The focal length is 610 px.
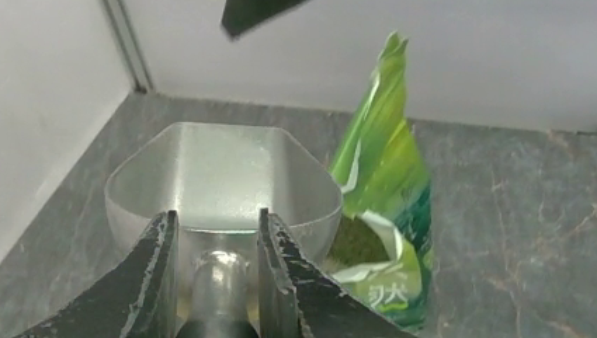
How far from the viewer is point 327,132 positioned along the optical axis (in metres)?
0.861

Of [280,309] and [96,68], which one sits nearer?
[280,309]

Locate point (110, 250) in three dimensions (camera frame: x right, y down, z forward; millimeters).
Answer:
(-241, 104, 754)

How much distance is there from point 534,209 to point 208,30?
52.0cm

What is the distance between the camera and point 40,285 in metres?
0.728

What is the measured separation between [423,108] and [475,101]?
69 mm

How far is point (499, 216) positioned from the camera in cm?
72.0

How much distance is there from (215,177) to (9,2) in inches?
27.33

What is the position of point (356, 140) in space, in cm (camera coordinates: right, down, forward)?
(3.7, -1.9, 41.8)

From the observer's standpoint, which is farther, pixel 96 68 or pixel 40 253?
pixel 96 68

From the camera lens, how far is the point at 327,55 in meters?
0.886

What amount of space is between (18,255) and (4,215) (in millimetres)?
60

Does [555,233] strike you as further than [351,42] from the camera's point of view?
No

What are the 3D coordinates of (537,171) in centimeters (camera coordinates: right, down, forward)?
(28.2, 0.3, 76.2)

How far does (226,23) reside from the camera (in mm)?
365

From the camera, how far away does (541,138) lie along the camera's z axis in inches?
31.58

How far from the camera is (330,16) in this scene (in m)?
0.840

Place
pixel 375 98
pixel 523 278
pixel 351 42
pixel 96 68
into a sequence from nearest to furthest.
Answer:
pixel 375 98, pixel 523 278, pixel 351 42, pixel 96 68

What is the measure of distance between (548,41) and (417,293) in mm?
436

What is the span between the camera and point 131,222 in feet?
0.575

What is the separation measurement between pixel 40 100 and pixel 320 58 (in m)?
0.408

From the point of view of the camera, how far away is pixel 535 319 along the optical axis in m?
0.627

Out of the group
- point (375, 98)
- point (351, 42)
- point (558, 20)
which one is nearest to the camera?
point (375, 98)
